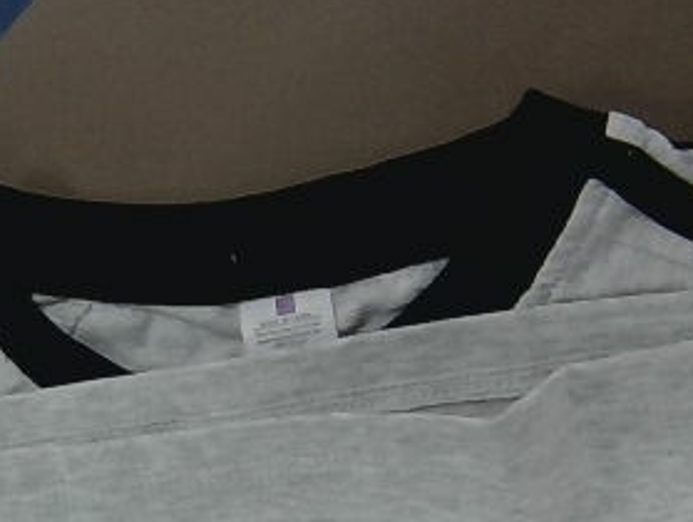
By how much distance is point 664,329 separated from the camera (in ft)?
0.982

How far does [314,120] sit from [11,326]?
10.5cm

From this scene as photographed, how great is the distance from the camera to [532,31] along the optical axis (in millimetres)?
312

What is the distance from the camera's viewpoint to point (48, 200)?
1.063 ft

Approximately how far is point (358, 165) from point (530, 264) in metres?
0.052

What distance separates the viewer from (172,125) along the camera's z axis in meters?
0.323

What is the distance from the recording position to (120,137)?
12.78 inches

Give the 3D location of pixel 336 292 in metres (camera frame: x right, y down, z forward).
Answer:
(-0.003, 0.008, 0.315)

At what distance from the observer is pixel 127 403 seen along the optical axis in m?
0.316

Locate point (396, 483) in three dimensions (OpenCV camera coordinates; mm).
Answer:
(13, 58, 301)

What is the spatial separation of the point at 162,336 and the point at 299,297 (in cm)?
4.1

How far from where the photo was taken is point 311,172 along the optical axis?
12.53 inches

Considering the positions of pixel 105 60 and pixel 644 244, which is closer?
pixel 644 244

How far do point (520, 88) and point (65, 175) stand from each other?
127 millimetres

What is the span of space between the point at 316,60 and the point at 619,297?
0.101 m

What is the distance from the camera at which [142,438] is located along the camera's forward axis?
314mm

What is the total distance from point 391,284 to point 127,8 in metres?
0.108

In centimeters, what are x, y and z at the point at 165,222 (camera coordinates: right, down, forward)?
(-5.1, -1.1, 32.1)

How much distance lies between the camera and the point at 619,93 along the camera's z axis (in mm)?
309
